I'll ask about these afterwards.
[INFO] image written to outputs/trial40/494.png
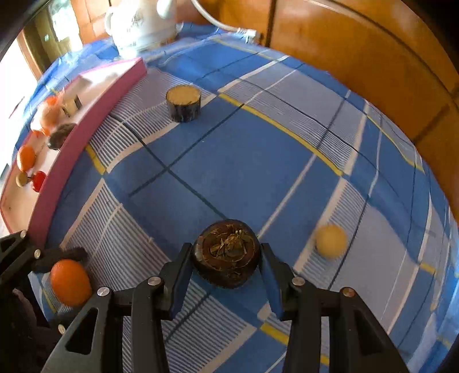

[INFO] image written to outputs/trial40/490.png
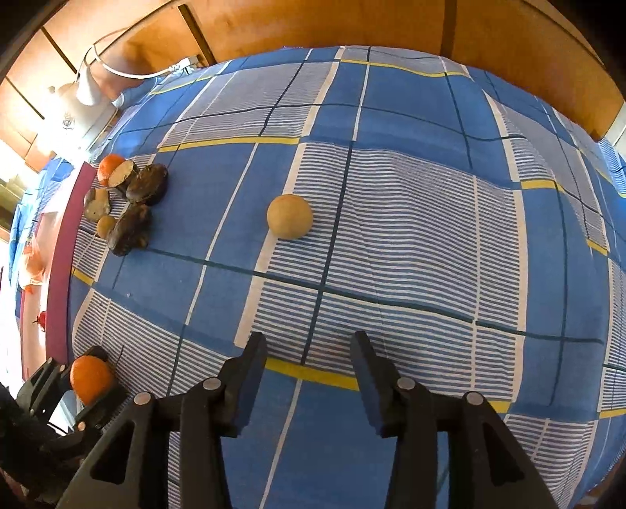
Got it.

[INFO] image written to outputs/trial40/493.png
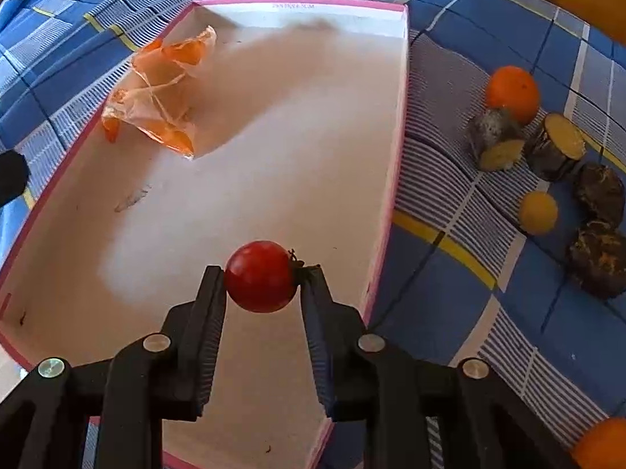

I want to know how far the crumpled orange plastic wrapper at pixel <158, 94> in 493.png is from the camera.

Depth: 19.1 centimeters.

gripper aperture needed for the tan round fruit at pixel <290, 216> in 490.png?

It's about 2.7 centimeters across.

